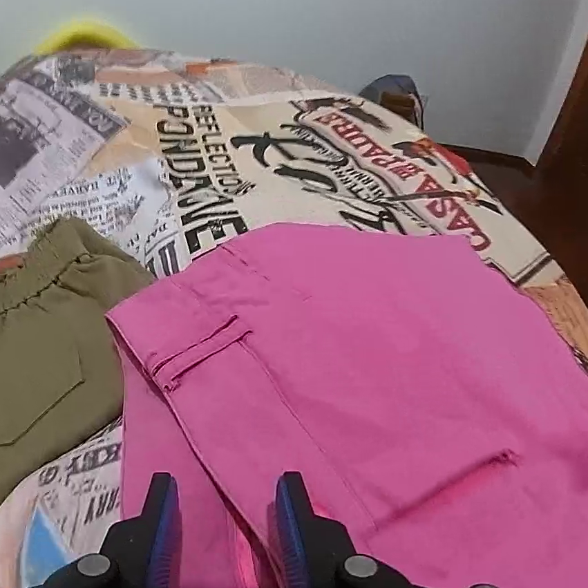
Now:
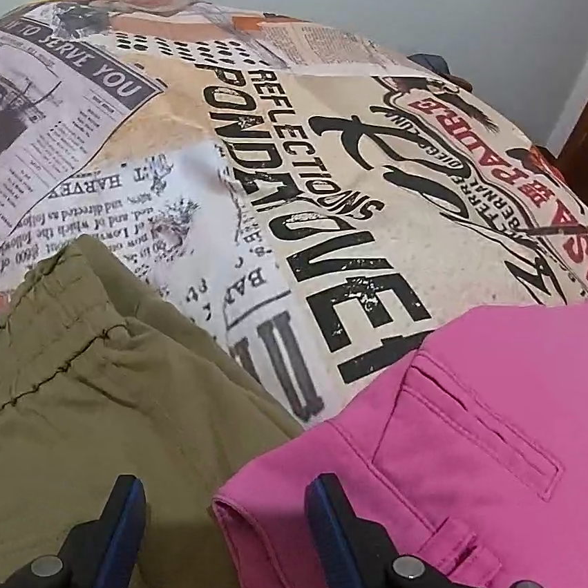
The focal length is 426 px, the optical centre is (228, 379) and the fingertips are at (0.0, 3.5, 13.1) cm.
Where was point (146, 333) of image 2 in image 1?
[98, 256]
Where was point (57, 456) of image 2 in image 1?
[46, 323]
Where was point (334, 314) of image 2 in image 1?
[196, 237]
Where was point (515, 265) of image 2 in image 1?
[352, 214]
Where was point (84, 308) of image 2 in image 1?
[68, 247]
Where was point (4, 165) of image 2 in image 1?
[23, 176]
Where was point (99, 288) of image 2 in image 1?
[77, 238]
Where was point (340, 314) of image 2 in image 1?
[199, 236]
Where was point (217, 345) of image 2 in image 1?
[138, 264]
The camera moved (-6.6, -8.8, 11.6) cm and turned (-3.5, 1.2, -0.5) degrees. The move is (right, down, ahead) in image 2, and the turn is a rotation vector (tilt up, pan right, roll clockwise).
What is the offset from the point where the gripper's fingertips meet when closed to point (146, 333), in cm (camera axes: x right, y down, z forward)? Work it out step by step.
In image 1: (98, 256)
Lens distortion: too large to triangulate
Depth: about 16.2 cm
Right of the camera = (x - centre x) * depth / focal length = (146 - 228) * 16.2 / 426 = -3.1 cm
Down from the camera = (y - centre y) * depth / focal length = (333 - 379) * 16.2 / 426 = -1.7 cm
From the fingertips = (right, down, depth) - fingertips = (-3.1, -1.7, 16.2) - (0.0, 3.5, 13.1) = (-3.1, -5.2, 3.1) cm
Would the fingertips close on that exact spot? no
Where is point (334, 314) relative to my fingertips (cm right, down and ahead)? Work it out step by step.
In image 1: (196, 237)
Lens distortion: small
Corrected for the turn = (196, 237) rotated by (3.5, -1.2, 0.5) degrees = (188, 207)
Disparity in x = 188 - 334 = -146 px
Pixels from centre = 188 - 228 = -40 px
Depth = (focal length * move right - pixels from centre * move ahead) / disparity = (426 * (-6.6) - (-40) * 11.6) / (-146) = (-2811.6 - (-464)) / (-146) = -2347.6 / (-146) = 16.1 cm
Right of the camera = (x - centre x) * depth / focal length = (334 - 228) * 16.1 / 426 = 4.0 cm
Down from the camera = (y - centre y) * depth / focal length = (314 - 379) * 16.1 / 426 = -2.5 cm
From the fingertips = (right, down, depth) - fingertips = (4.0, -2.5, 16.1) - (0.0, 3.5, 13.1) = (4.0, -6.0, 3.0) cm
Would the fingertips close on that exact spot? no
